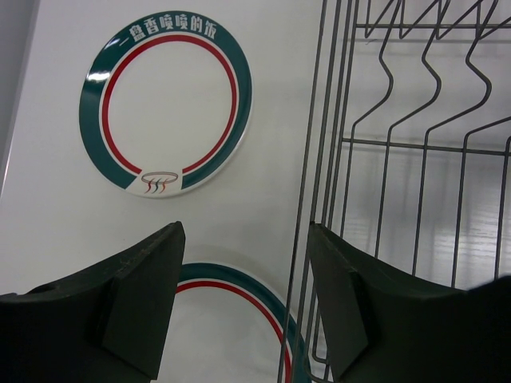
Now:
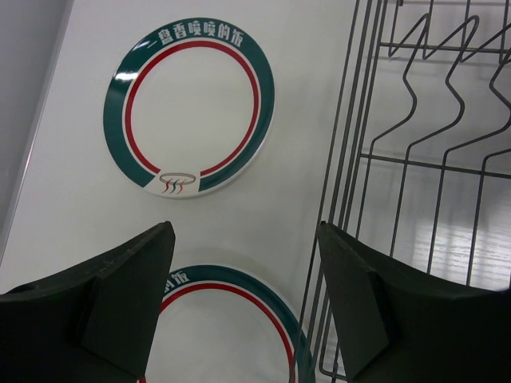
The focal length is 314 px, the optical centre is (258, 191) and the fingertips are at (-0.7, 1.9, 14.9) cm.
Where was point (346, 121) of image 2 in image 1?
[323, 108]
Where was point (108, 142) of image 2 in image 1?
[85, 145]
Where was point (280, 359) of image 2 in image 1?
[274, 350]
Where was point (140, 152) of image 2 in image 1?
[119, 153]
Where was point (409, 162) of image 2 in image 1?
[392, 144]
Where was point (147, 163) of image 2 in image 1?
[127, 164]
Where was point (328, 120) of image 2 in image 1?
[304, 109]
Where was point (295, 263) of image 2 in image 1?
[281, 254]
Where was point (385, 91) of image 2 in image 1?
[362, 73]
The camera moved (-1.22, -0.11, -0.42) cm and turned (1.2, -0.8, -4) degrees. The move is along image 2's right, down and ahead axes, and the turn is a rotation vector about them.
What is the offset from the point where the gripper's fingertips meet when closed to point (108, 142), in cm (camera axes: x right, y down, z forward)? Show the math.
Same point in image 1: (85, 145)
Lens distortion: small
With the camera's turn undone = (85, 145) rotated by (-1.2, 0.8, 4) degrees = (95, 140)
Disparity in x = 95 - 108 = -13 px
Pixels from centre = 95 - 258 = -163 px
Depth = (focal length * move right - pixels from centre * move ahead) / disparity = (314 * (-1.22) - (-163) * (-0.42)) / (-13) = (-383.08 - 68.46) / (-13) = -451.54 / (-13) = 34.7 cm
Right of the camera ≈ -16.8 cm
Down from the camera ≈ -5.5 cm
Offset = (right, down, depth) - fingertips = (-16.8, -5.5, 34.7) - (-0.7, 1.9, 14.9) = (-16.1, -7.4, 19.8) cm
Between the fingers? no
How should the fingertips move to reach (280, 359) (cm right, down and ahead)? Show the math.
Same point in image 1: (274, 350)
Lens distortion: small
With the camera's turn undone = (274, 350) rotated by (-1.2, 0.8, 4) degrees = (267, 359)
Disparity in x = 267 - 280 = -13 px
Pixels from centre = 267 - 258 = 9 px
Depth = (focal length * move right - pixels from centre * move ahead) / disparity = (314 * (-1.22) - 9 * (-0.42)) / (-13) = (-383.08 - (-3.78)) / (-13) = -379.3 / (-13) = 29.2 cm
Right of the camera ≈ 2.1 cm
Down from the camera ≈ 15.8 cm
Offset = (right, down, depth) - fingertips = (2.1, 15.8, 29.2) - (-0.7, 1.9, 14.9) = (2.8, 13.9, 14.3) cm
Between the fingers? no
